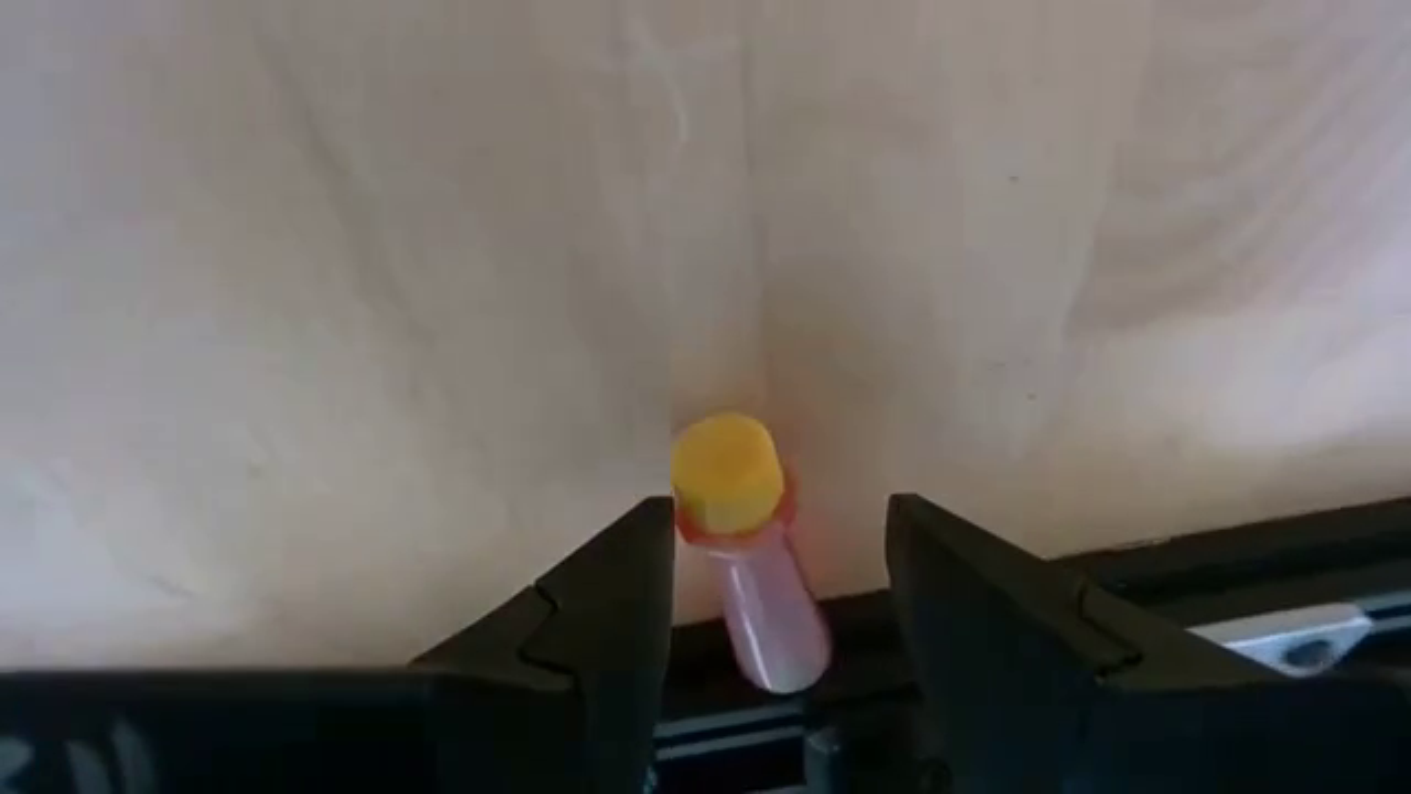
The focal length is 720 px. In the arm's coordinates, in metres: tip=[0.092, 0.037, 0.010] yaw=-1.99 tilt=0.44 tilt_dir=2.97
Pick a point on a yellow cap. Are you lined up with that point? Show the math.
Yellow cap: pixel (728, 470)
Where the gripper would land: (773, 502)
Offset right in the picture: about -0.007 m
Offset up in the picture: about 0.005 m
Picture right, in the arm's axes = (cos(yaw), sin(yaw)) = (cos(-1.99), sin(-1.99)) = (-0.407, -0.913)
Picture up, in the arm's axes = (-sin(yaw), cos(yaw)) = (0.913, -0.407)
Move = offset right * picture right + offset up * picture up = -0.007 * (-0.407, -0.913) + 0.005 * (0.913, -0.407) = (0.007, 0.004) m
Target = tip + move = (0.092, 0.037) + (0.007, 0.004) = (0.099, 0.041) m
Length of the move = sqrt(0.007^2 + 0.004^2) = 0.008 m
Lined up (within 0.02 m)? 0.008 < 0.02, so yes
